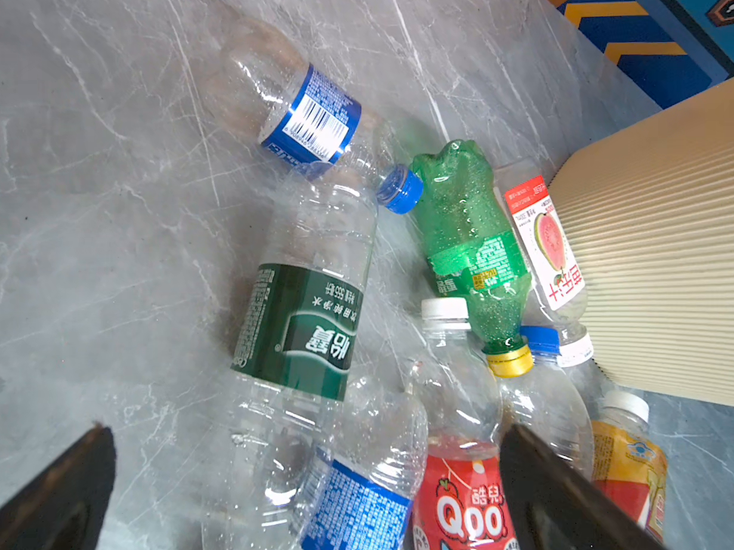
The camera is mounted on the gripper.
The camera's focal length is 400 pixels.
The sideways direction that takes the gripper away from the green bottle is left.
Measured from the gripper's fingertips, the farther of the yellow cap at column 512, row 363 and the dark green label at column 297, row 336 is the yellow cap.
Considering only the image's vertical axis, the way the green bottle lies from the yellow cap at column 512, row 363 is up.
